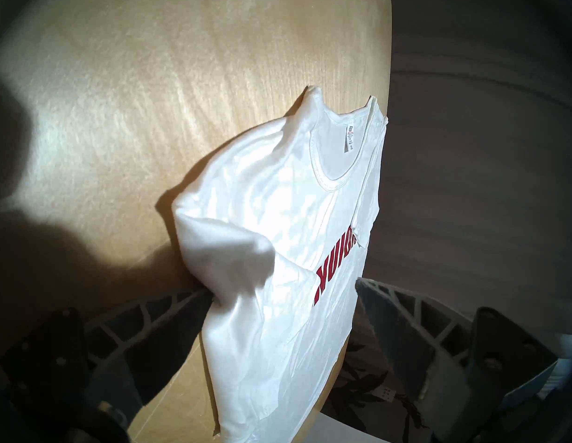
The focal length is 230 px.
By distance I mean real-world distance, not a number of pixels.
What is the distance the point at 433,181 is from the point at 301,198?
929 millimetres

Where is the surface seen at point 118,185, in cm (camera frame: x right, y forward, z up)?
(-5.6, 7.0, 1.2)

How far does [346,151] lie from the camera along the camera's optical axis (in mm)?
256

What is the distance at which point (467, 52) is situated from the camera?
63.7cm

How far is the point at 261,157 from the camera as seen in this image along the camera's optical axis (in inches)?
5.01

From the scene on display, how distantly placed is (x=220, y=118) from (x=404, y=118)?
0.977 m

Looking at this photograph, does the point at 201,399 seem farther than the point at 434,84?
No

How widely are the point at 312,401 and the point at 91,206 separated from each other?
617 millimetres

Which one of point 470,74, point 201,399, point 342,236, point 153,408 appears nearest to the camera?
point 153,408

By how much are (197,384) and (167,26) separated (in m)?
0.183

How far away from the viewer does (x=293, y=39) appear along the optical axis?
12.9cm

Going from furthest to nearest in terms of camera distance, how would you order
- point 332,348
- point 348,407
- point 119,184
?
point 348,407 > point 332,348 > point 119,184

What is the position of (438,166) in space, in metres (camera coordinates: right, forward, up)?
(0.613, 0.853, 0.219)

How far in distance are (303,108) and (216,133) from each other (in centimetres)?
7.5

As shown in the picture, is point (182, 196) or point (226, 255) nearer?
point (182, 196)

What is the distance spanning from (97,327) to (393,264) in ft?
4.080

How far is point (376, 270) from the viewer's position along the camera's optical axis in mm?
1203

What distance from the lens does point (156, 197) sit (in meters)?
0.083

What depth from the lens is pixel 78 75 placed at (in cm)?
4.9

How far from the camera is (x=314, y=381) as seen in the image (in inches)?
17.17

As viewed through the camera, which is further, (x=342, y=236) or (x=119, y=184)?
(x=342, y=236)

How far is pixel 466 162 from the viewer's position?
2.597 ft

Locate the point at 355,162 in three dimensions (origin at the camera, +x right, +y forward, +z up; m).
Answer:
(0.092, 0.294, 0.078)
